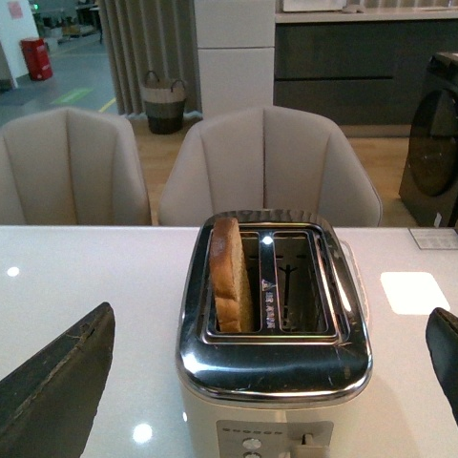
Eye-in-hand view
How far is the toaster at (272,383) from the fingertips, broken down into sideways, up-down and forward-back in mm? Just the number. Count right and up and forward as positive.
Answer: (+15, -146, +95)
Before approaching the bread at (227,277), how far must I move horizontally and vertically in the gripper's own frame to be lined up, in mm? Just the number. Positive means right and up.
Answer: (-17, -109)
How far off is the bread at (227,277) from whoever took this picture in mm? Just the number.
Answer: 298
